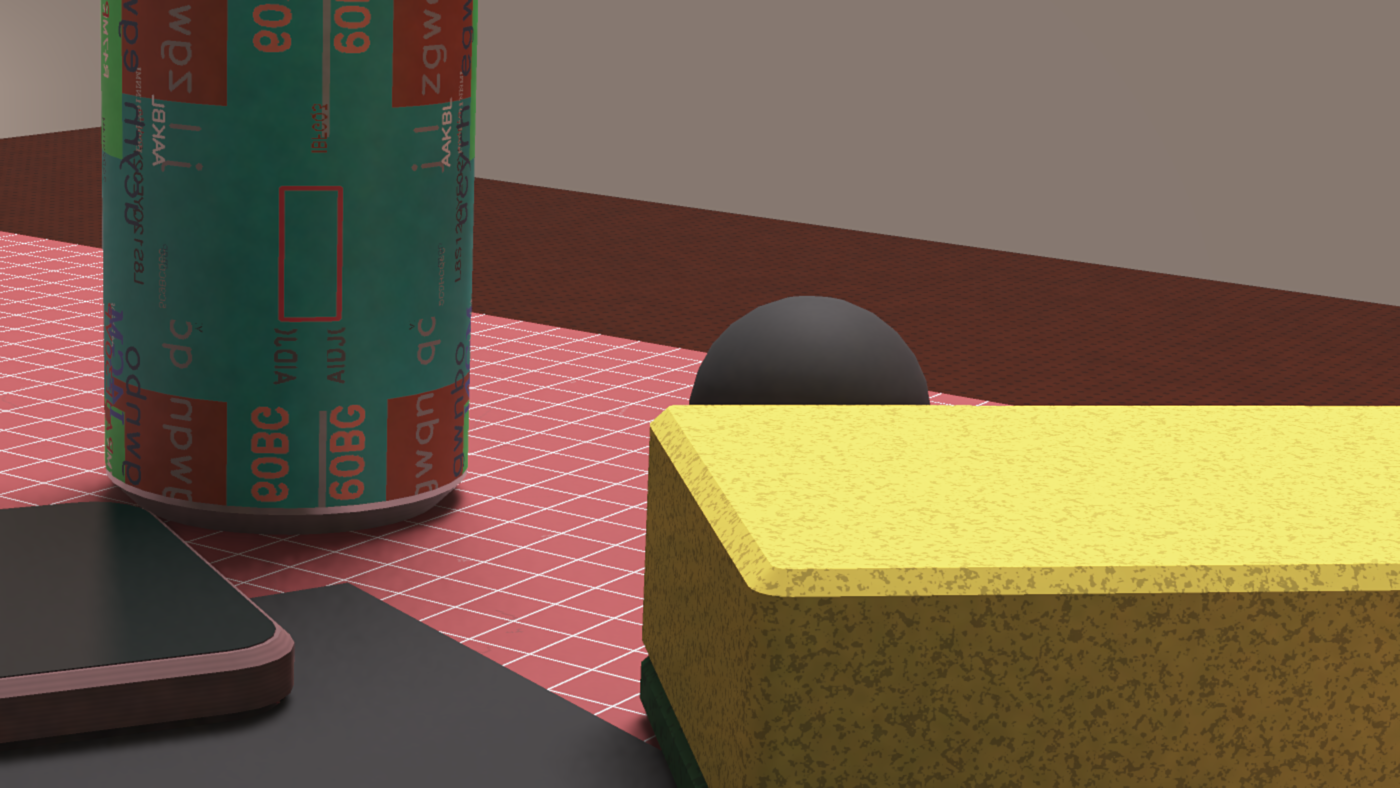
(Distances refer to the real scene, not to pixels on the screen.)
need distance pixel [1369, 477] to pixel [550, 388]
Round it. Spell it out.
=> twenty-one centimetres
Range to pixel [1338, 394]? Round it. Spell it out.
=> three hundred ninety-five centimetres
is pixel [1369, 477] nearer to camera compared to pixel [472, 526]
(Y/N)
=> Y
How far is pixel [150, 362] from me, looking through this camera? Round it. Spell it out.
=> thirty-seven centimetres
Give me the range from the camera to pixel [550, 388]. Round it. Spell it out.
=> forty-seven centimetres
What's the depth to pixel [819, 691]? Round it. Spell it out.
=> twenty-four centimetres
Depth of pixel [1067, 590] from the viewer? Round it. Spell it out.
=> twenty-four centimetres
Checking: how far is pixel [1067, 590] from pixel [472, 526]? Round it. Spell it out.
=> fifteen centimetres
